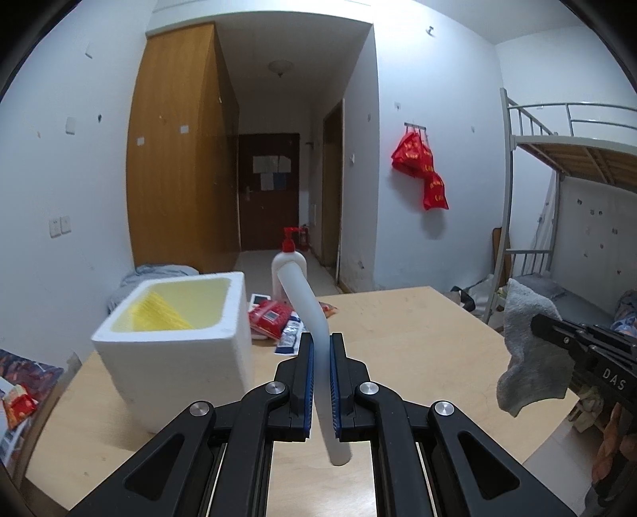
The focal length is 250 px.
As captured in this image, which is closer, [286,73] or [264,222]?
[286,73]

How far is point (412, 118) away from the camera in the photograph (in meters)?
1.50

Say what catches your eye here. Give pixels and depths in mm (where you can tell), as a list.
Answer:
- foam box [179, 350]: 196 mm
- yellow sponge [157, 313]: 248 mm
- wooden table [398, 330]: 516 mm
- bunk bed [577, 156]
- bent white foam strip [306, 310]: 121 mm

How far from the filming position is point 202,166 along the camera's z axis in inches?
62.25

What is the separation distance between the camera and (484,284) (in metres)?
1.94

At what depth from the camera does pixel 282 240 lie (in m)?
4.28

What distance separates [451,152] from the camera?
165.4 cm

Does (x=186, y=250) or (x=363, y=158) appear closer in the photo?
(x=186, y=250)

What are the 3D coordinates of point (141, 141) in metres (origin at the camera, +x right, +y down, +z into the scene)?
(-1.300, -0.984, 1.220)

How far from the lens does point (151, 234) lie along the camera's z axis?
1.48 metres

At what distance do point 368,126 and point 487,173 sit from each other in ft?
4.07

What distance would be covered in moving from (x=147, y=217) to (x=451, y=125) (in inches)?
99.44

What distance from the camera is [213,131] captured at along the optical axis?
5.942 feet

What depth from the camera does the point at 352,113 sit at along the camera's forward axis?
1.92m

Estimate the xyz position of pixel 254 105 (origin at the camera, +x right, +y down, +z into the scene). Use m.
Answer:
(-1.127, -2.936, 3.338)

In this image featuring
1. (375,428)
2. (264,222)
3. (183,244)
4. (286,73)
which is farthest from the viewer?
(264,222)

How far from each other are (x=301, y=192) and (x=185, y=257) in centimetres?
288.3

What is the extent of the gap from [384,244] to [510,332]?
5.570 feet
